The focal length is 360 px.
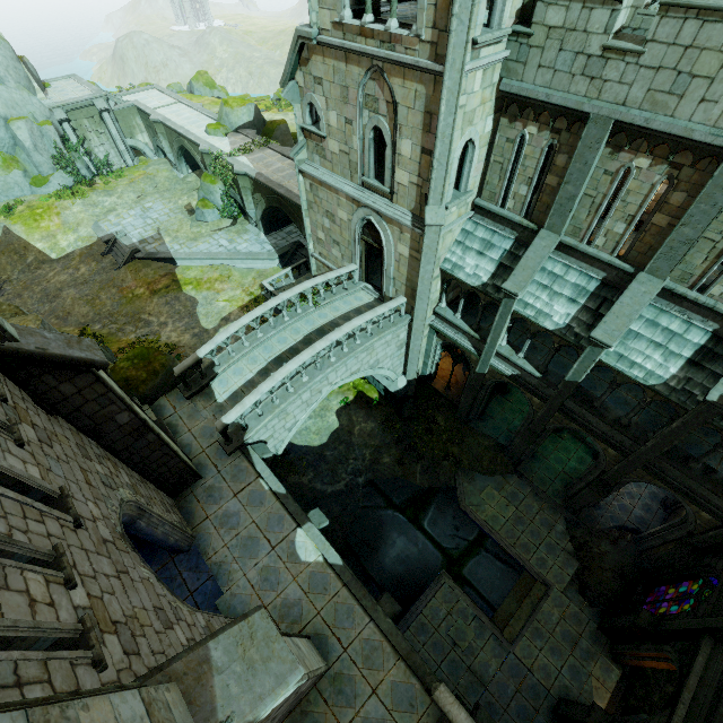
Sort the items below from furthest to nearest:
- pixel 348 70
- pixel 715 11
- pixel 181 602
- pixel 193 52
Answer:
pixel 193 52 → pixel 348 70 → pixel 715 11 → pixel 181 602

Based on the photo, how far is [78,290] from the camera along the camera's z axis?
2697 centimetres

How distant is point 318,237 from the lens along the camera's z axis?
18.5 metres

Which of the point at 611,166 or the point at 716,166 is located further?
the point at 611,166

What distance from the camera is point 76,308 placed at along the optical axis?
2633 cm

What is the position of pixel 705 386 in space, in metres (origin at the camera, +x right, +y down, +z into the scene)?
(9.86, 0.73, 10.36)

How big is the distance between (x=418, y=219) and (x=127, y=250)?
25925 millimetres

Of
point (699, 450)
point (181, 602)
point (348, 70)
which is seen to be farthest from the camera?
point (699, 450)

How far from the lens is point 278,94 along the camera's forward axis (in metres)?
49.6

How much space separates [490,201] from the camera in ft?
43.5

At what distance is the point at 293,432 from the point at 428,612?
30.4 feet

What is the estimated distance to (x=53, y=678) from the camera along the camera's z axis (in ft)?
10.1

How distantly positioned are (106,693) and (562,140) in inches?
562

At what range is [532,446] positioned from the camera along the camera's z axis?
1736 cm

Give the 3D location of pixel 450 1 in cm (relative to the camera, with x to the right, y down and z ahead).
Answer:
(208, -844, 848)

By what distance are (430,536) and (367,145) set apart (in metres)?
16.6

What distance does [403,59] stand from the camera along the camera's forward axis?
9.93 metres

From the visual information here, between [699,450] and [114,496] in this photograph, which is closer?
[114,496]

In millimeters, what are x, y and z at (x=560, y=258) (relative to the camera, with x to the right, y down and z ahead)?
(6847, -3550, 12414)

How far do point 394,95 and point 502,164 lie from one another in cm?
419

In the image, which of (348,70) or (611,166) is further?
(348,70)

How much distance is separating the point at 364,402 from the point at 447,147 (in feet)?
44.1

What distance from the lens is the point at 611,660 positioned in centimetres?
1380
